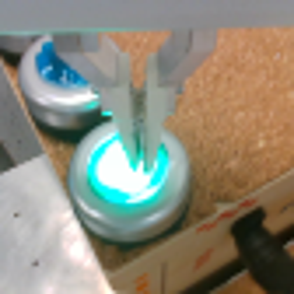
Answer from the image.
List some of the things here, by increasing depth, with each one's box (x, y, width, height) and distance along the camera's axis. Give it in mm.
1. round silver push light: [66, 122, 123, 120]; 183 mm
2. round silver push light: [18, 35, 84, 95]; 214 mm
3. black handle: [231, 210, 63, 84]; 262 mm
4. silver metal plate: [0, 154, 112, 140]; 645 mm
5. silver metal plate: [0, 63, 42, 101]; 1420 mm

